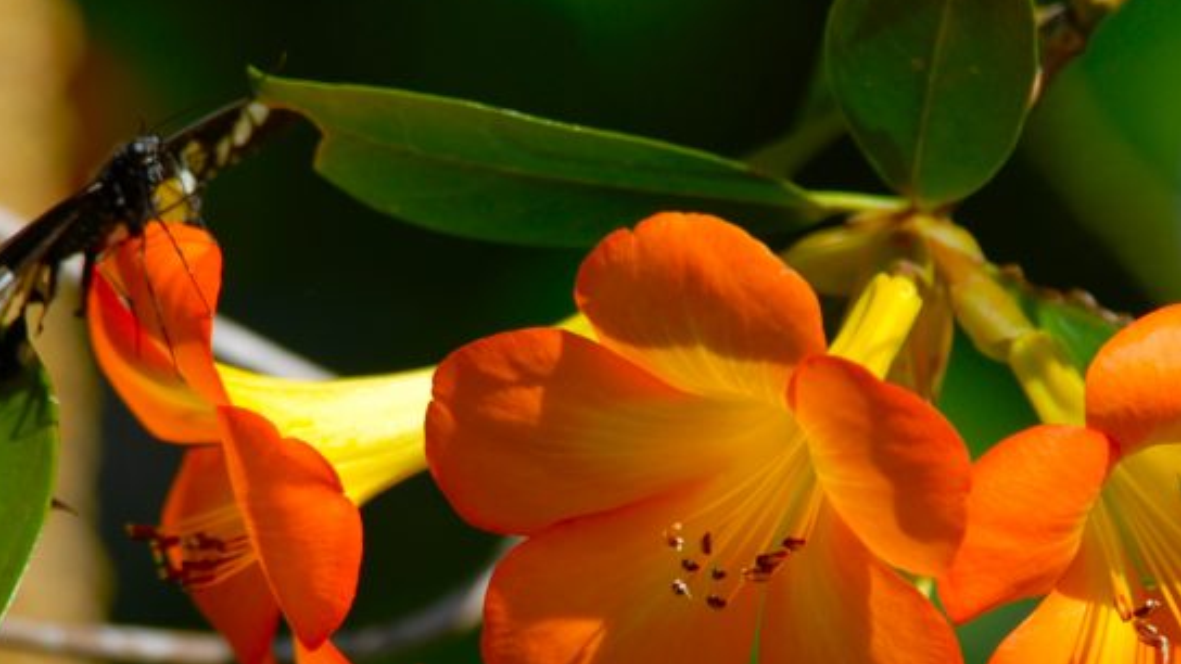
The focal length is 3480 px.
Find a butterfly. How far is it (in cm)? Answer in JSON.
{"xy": [55, 246], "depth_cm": 37.1}
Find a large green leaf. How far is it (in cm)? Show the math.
Position in the image: (522, 170)
Endpoints: (265, 100), (826, 213)
Apparent size = √((826 - 265)² + (213 - 100)²) = 572 px
True size ≈ 6.4 cm
Depth = focal length × true size / apparent size = 3480 × 6.4 / 572 = 38.9 cm
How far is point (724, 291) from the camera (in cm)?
34.8
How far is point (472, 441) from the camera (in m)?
0.358
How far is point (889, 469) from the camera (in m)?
0.342
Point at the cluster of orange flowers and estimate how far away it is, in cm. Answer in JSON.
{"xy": [776, 560], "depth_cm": 37.6}
